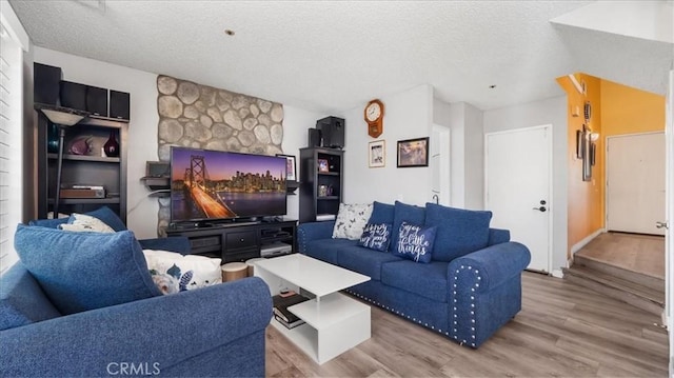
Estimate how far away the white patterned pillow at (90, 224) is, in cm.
162.6
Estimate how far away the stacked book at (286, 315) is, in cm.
221.9
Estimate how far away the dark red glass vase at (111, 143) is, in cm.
275.4
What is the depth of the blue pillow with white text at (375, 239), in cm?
300.4
